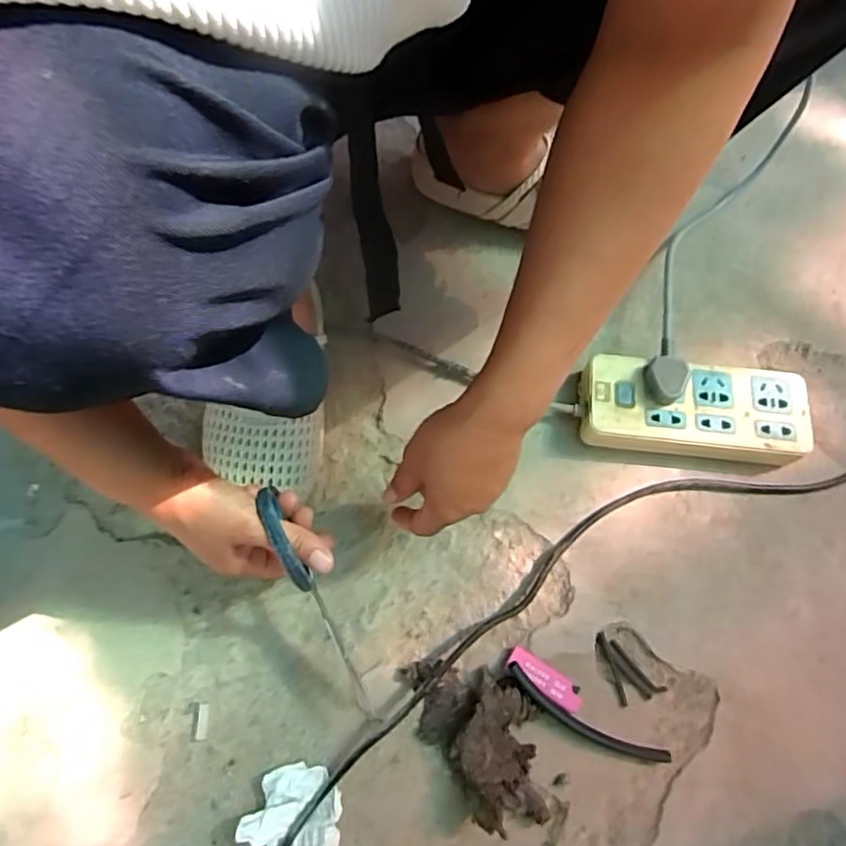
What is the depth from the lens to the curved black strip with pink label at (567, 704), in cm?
46.7
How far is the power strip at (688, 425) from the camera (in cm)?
53.7
